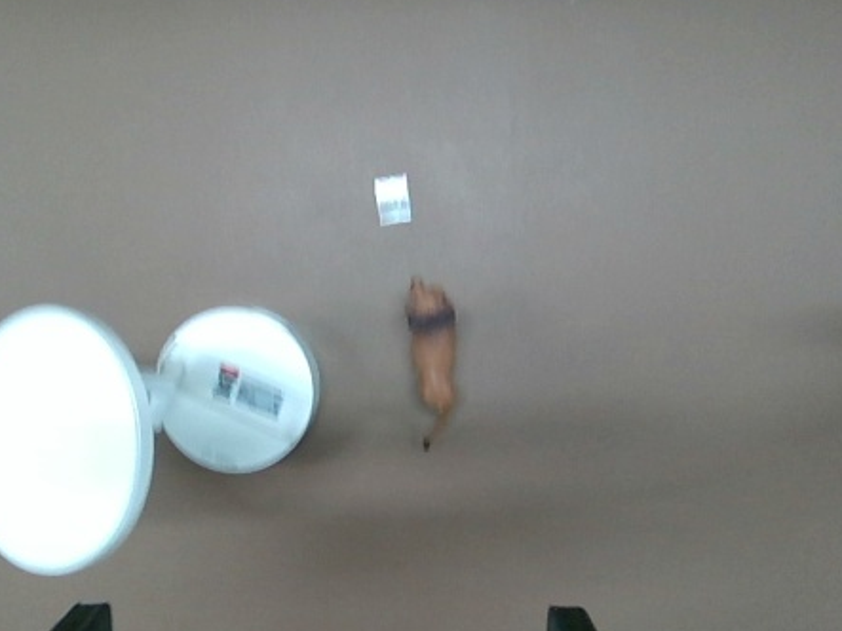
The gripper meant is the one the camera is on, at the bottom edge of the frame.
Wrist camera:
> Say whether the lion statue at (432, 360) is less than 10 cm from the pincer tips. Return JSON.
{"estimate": false}
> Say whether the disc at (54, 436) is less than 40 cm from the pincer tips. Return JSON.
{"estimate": true}
